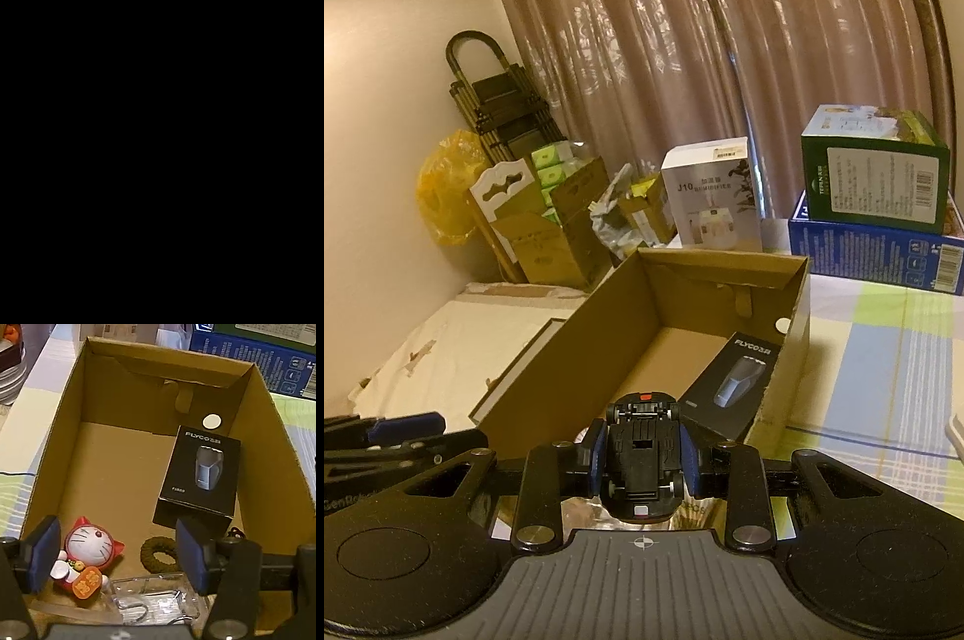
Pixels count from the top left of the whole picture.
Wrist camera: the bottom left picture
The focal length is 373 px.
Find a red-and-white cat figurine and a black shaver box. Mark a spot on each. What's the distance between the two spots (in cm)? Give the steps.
Red-and-white cat figurine: at (88, 557), depth ≈ 30.2 cm
Black shaver box: at (199, 474), depth ≈ 38.5 cm
Difference across the image ≈ 12.6 cm
Depth difference = 38.5 - 30.2 = 8.3 cm
Total distance = √(difference across the image² + depth difference²) = √(12.6² + 8.3²) = 15.1 cm
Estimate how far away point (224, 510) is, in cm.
34.9
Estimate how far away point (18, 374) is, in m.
1.14
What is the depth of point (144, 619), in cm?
28.0
